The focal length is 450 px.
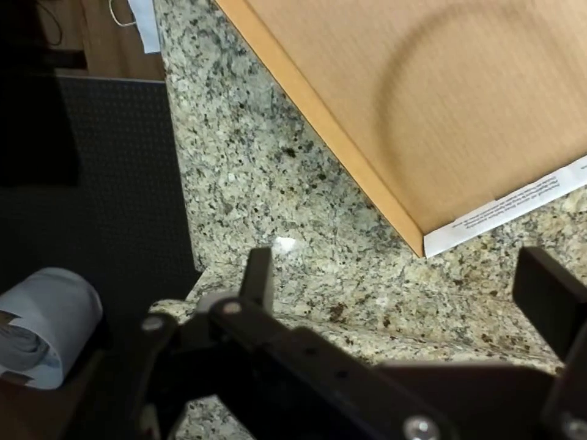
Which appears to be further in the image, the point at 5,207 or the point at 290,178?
the point at 5,207

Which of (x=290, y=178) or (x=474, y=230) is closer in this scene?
(x=474, y=230)

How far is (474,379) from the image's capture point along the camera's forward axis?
0.090 meters

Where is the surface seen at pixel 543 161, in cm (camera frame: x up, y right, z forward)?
(5.5, 23.3, 40.7)

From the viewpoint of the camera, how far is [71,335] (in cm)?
187.6

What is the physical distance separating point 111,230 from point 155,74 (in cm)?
67.0

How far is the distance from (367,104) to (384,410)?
1.242ft

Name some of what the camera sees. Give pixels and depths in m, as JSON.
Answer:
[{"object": "shallow cardboard box", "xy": [488, 104], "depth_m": 0.393}]

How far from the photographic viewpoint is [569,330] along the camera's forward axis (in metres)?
0.125

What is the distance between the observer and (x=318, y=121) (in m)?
0.433

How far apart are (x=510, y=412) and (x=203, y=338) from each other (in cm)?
7.0

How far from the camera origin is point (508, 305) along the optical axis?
0.490 m

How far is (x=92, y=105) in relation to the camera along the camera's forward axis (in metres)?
1.508

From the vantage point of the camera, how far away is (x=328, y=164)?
460 millimetres

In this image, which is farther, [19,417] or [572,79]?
[19,417]

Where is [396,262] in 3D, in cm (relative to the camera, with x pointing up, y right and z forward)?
(-4.8, 11.7, 50.2)

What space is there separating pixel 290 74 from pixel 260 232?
18.6 centimetres

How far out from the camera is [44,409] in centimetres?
200.5
